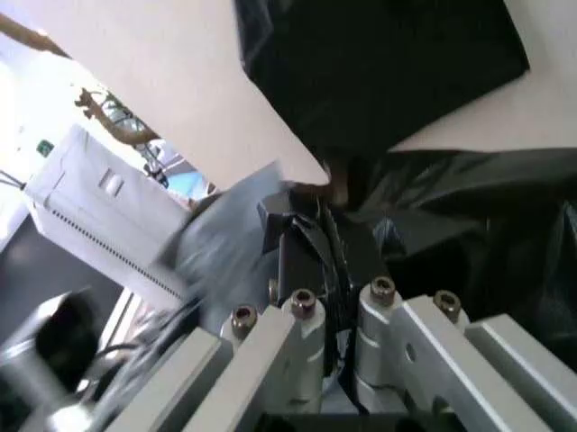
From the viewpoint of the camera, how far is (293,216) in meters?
0.130

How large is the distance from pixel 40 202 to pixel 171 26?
93.8 centimetres

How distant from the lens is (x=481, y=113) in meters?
0.408

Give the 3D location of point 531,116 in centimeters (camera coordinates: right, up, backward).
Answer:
(33.4, 10.2, -39.3)

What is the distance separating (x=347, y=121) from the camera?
0.463 m

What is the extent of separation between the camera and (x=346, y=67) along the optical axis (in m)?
0.404

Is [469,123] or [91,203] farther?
[91,203]

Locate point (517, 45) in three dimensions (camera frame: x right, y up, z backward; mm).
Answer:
(249, 139, -312)

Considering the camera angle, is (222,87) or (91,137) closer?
(222,87)

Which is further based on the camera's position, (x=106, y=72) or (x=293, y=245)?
(x=106, y=72)

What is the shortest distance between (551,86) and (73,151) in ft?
4.725

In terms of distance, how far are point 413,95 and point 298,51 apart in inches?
6.44

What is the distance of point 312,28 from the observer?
385 mm

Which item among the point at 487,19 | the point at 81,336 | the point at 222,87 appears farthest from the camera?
the point at 222,87

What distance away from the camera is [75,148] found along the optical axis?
1175mm

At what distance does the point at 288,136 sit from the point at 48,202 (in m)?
1.041

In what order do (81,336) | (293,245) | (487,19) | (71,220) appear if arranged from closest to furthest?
(293,245) → (81,336) → (487,19) → (71,220)

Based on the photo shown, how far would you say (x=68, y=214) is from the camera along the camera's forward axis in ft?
3.732

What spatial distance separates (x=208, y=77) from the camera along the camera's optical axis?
58.0 cm

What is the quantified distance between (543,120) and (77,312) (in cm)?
55.4

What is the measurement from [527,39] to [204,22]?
465 millimetres

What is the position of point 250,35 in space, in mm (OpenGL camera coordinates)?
(-53, 202, -433)

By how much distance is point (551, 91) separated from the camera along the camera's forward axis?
14.66 inches
